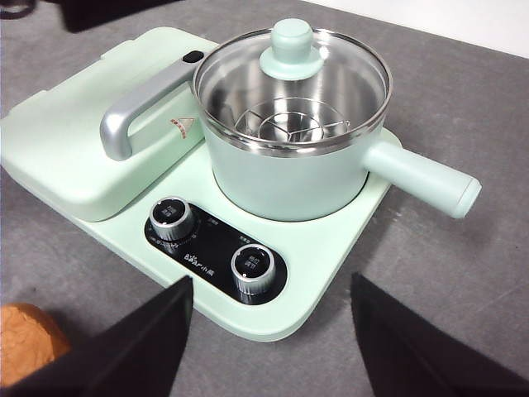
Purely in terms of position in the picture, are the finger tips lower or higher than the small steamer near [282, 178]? Lower
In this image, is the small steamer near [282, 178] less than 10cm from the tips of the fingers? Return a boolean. False
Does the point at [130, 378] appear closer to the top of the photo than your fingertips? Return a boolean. False
